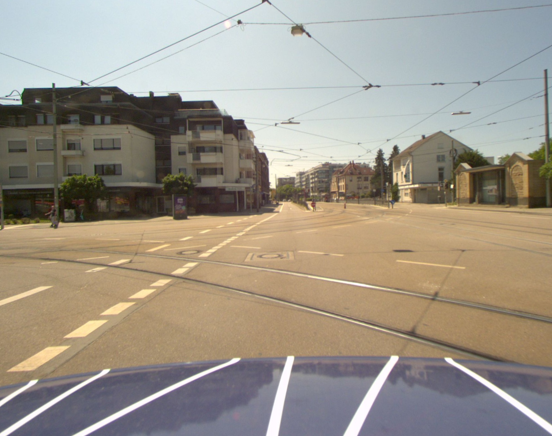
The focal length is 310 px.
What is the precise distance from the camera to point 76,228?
23479 mm

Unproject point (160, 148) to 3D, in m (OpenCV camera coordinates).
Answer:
(-14.68, -9.01, 39.80)

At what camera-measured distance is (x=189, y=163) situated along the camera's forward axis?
131 feet

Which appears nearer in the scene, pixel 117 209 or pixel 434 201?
pixel 117 209

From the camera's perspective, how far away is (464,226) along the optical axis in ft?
53.5

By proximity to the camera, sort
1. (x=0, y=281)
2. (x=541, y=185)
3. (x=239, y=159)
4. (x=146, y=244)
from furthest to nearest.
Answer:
(x=239, y=159)
(x=541, y=185)
(x=146, y=244)
(x=0, y=281)

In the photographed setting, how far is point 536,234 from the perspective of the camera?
1233 centimetres

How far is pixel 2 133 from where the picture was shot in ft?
113

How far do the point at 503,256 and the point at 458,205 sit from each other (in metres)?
35.1

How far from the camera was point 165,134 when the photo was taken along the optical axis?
39684 millimetres

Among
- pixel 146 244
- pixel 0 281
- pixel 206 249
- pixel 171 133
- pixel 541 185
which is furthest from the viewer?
pixel 171 133

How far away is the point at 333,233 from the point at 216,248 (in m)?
6.00

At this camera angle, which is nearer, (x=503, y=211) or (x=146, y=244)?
(x=146, y=244)

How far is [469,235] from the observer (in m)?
12.4

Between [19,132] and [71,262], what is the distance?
34.5 metres

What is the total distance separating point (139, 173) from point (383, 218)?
27.0 meters

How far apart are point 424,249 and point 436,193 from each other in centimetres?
5047

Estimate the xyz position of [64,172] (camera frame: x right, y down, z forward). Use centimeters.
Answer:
(-2258, -497, 3397)

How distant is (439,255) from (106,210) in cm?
3556

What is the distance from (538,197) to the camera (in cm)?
2704

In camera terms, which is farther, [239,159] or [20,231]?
[239,159]

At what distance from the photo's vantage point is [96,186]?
96.3 feet

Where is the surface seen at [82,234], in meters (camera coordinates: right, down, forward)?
(-10.72, 0.89, 17.84)
